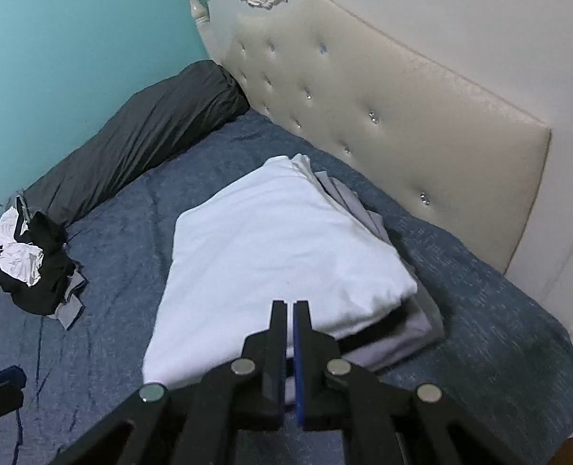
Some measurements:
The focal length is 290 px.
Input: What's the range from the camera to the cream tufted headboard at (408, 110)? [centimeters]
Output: 29.7 cm
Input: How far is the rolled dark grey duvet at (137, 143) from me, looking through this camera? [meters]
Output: 0.771 m
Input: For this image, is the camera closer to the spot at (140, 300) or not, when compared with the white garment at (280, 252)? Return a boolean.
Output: False
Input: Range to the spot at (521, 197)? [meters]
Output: 0.212 m
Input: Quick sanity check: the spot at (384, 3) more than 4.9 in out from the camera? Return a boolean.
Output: True
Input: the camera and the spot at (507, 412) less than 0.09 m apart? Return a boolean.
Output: False
